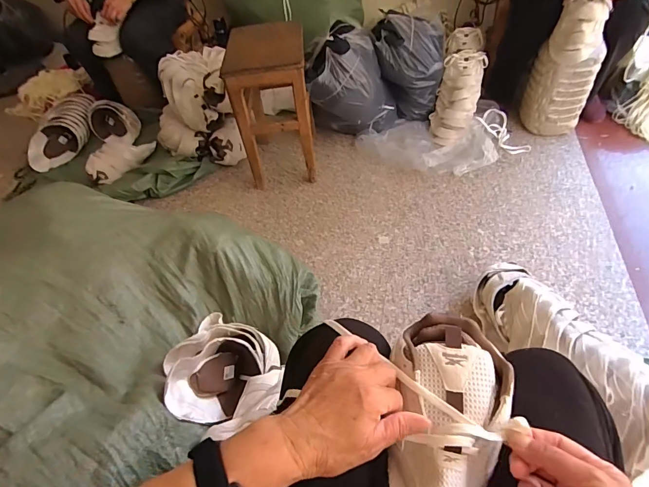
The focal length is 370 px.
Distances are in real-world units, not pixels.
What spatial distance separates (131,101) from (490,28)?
1.576m

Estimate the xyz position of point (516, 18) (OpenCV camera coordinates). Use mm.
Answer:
(713, -835, 1364)

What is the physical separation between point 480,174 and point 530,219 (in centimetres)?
23.9

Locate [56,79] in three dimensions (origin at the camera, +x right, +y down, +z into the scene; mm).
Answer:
(-1199, -732, 1647)

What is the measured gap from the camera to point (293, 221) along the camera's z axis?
1.178 m

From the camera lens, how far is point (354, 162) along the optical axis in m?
1.359

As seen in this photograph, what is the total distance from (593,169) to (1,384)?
65.28 inches

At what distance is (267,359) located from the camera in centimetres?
77.7

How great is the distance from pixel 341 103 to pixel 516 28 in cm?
74.9

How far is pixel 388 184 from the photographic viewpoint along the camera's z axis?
1.259 m

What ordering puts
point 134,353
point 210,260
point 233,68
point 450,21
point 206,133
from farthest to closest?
point 450,21, point 206,133, point 233,68, point 210,260, point 134,353

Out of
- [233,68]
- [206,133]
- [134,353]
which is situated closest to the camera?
[134,353]

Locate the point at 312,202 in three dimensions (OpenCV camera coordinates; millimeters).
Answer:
(-40, -138, 1233)

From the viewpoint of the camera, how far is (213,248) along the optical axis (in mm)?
827

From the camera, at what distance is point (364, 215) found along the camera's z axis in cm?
117.2

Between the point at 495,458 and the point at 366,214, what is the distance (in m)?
0.876

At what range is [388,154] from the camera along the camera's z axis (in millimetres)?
1354

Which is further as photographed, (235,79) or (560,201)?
(560,201)

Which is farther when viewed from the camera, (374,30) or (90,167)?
(374,30)

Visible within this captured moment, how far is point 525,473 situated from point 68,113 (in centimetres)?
179.5

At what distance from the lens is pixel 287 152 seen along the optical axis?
4.707 ft

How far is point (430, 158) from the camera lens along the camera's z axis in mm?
1251
